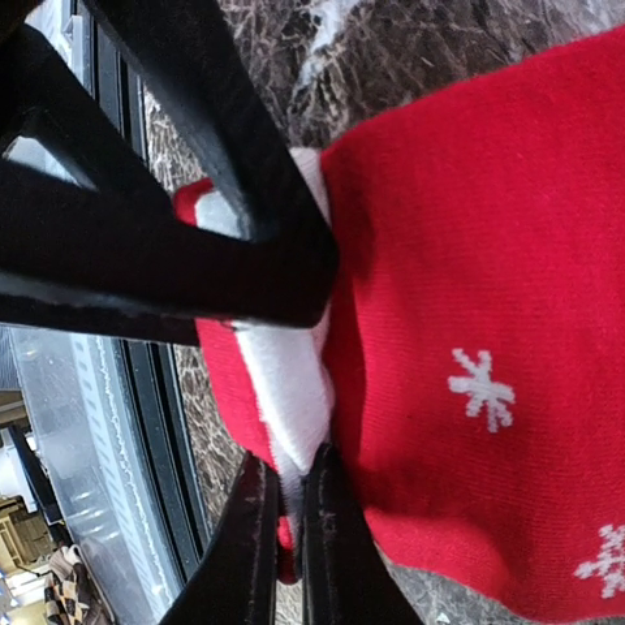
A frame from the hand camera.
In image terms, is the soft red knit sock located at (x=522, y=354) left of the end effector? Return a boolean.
false
